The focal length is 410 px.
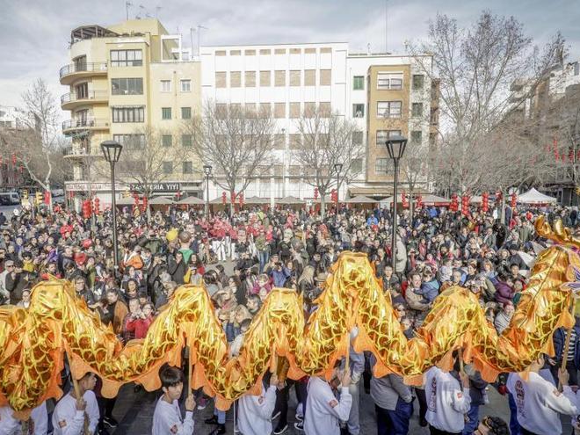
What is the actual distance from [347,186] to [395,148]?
85.4ft

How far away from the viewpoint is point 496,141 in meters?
25.3

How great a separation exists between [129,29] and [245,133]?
2177 cm

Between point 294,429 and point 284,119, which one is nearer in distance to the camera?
point 294,429

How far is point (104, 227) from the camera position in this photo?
20.2m

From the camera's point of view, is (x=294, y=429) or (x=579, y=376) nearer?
(x=294, y=429)

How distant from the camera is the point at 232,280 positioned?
8.52 m

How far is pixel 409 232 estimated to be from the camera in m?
16.2

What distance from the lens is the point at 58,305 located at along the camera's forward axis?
165 inches

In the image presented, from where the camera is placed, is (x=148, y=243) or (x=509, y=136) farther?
(x=509, y=136)

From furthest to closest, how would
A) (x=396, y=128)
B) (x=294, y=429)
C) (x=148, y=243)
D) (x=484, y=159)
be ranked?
1. (x=396, y=128)
2. (x=484, y=159)
3. (x=148, y=243)
4. (x=294, y=429)

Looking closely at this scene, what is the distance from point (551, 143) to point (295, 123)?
61.8 feet

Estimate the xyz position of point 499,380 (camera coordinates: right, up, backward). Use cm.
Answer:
(344, -268, -705)

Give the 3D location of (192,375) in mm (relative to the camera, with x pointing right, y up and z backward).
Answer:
(-1108, -1795, -4591)

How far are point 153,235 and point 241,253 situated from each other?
3.91m

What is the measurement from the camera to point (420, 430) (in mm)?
5986

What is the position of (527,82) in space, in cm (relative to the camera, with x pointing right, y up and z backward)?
(1353, 776, -2457)

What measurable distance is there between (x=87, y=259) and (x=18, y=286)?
188 centimetres

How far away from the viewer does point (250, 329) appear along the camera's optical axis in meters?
4.63

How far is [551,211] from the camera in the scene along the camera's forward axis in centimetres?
2814

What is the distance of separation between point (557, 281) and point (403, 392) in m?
2.15

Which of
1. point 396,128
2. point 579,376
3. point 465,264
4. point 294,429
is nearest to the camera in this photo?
point 294,429

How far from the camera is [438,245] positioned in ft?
44.7
